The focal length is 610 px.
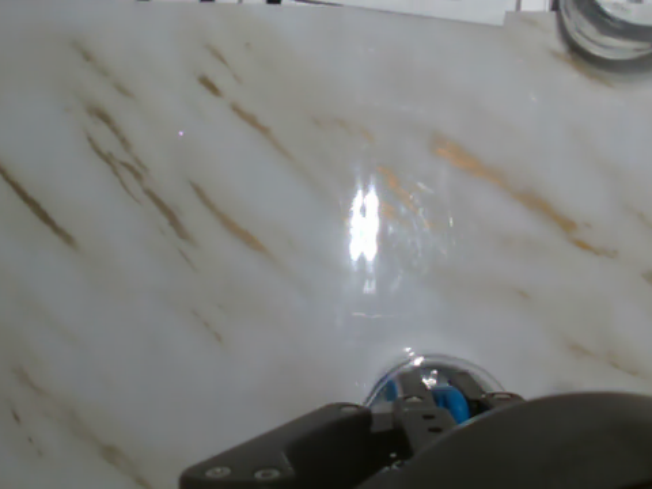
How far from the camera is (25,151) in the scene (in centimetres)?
40.8

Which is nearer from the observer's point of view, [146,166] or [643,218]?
[643,218]

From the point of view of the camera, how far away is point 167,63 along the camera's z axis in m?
0.409

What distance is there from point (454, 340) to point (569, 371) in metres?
0.069

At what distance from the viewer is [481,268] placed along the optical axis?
37.4cm

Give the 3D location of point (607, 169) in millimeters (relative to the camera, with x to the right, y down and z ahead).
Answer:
(173, -46, 377)

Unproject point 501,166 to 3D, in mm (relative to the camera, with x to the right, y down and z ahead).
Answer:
(109, -49, 382)

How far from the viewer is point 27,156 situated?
1.337 ft

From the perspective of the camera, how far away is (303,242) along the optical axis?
38.5cm

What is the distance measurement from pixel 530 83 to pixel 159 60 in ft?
0.790

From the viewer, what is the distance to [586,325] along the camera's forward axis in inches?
14.37

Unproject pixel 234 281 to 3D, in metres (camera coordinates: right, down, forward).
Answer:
(-0.057, 0.023, 0.385)

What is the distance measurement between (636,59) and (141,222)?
1.076 feet

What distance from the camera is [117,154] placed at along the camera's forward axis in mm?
403

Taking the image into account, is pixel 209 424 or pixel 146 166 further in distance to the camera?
pixel 146 166

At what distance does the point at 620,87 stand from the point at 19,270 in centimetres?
39.6

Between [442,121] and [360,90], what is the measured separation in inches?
2.20

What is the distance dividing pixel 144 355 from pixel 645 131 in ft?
1.111

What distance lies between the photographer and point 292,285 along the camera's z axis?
1.252ft

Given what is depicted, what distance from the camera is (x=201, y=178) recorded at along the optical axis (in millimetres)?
396
